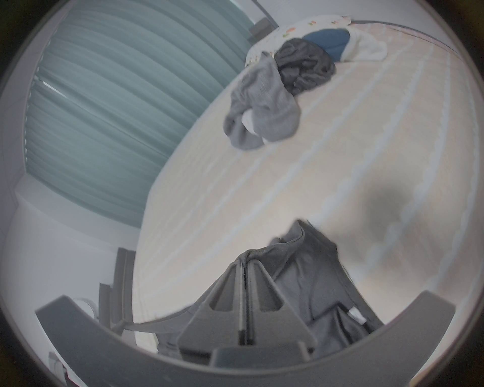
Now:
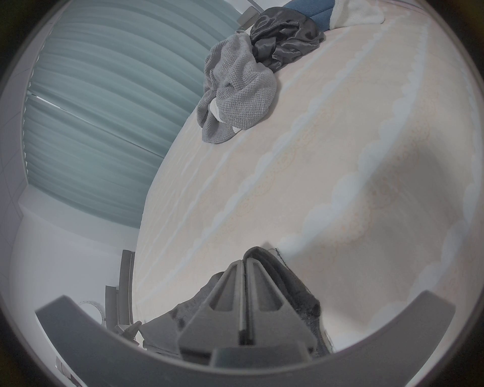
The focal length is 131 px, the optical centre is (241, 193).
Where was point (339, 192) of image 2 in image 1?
[341, 187]
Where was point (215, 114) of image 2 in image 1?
[248, 127]
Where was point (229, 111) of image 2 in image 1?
[265, 128]
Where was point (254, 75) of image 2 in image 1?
[286, 104]
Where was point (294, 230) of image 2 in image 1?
[317, 208]
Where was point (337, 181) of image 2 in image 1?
[339, 181]
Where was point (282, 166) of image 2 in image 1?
[307, 171]
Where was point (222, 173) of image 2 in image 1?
[256, 174]
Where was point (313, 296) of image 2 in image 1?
[331, 242]
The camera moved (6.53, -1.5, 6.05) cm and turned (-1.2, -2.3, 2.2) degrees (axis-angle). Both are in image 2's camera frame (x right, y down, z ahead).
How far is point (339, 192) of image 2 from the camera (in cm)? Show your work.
Same point in image 1: (341, 187)
Lens distortion: too large to triangulate
Depth by eye ≈ 7.5 cm
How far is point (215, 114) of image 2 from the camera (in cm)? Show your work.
Same point in image 1: (248, 127)
Lens distortion: too large to triangulate
Depth by eye ≈ 21.1 cm
